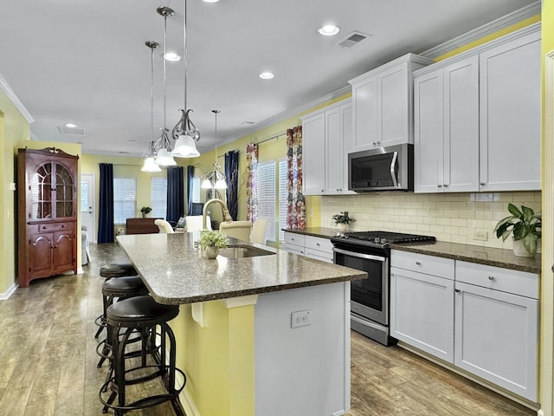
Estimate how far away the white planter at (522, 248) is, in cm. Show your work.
Edge pixels: (513, 250), (535, 250)
Physical size ~ 15.6 cm
Apparent size = 535 - 513 = 22 px
Focal length ~ 350 px
Depth = focal length * physical size / apparent size = 350 * 15.6 / 22 = 248.2 cm
